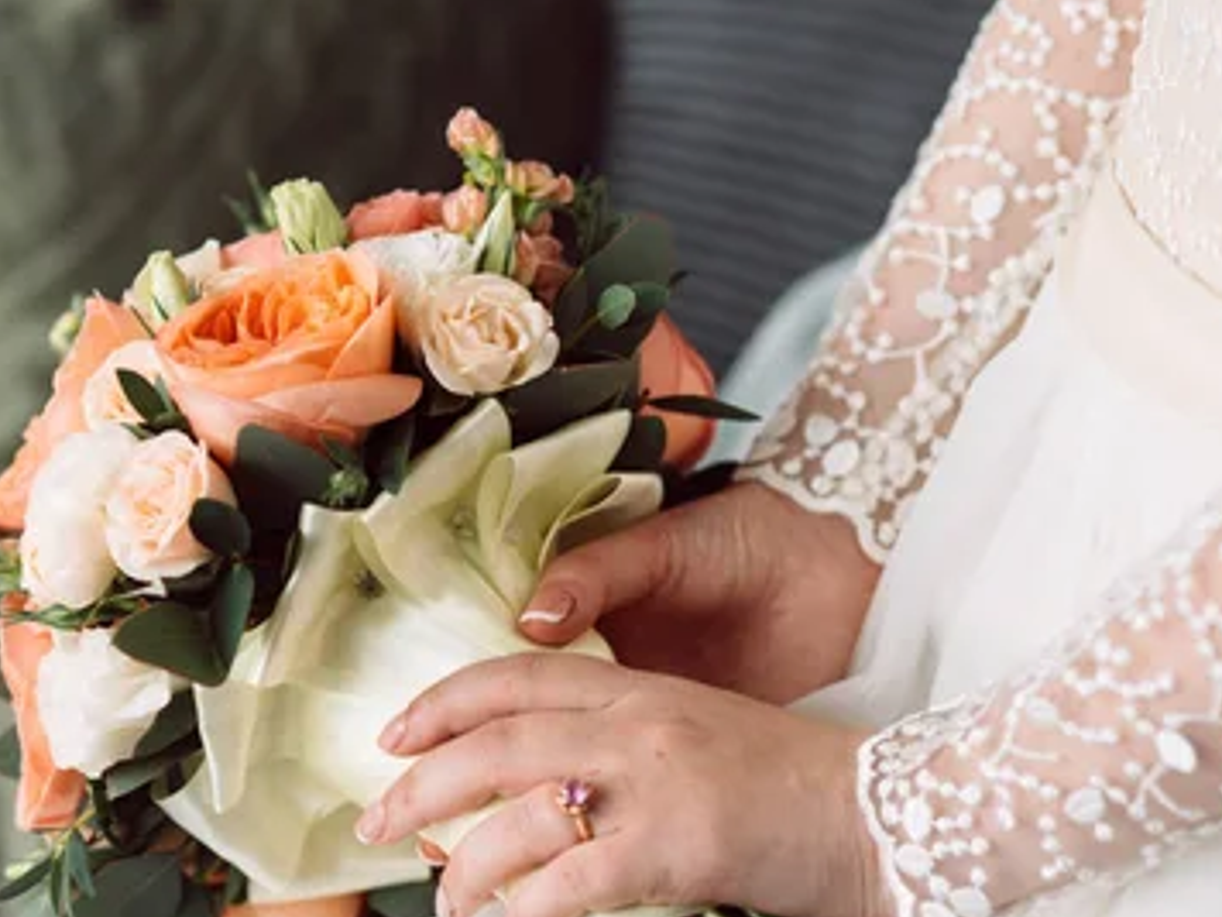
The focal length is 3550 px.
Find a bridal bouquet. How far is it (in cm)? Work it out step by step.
Pixel: (338, 592)
Edges: (283, 187), (379, 915)
Size in the image = √((379 − 283)² + (915 − 187)²) = 734 px
Physical size ≈ 23.2 cm
Depth = focal length × physical size / size in the image = 3550 × 23.2 / 734 = 112.2 cm
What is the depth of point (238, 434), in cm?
108.6
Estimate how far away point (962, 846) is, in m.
1.08
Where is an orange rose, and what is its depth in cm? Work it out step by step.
Pixel: (290, 355)
Edges: (166, 376), (393, 334)
Size in the image = √((393 − 166)² + (376 − 334)²) = 231 px
Physical size ≈ 7.0 cm
Depth = focal length × physical size / size in the image = 3550 × 7.0 / 231 = 107.6 cm
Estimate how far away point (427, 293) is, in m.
1.11
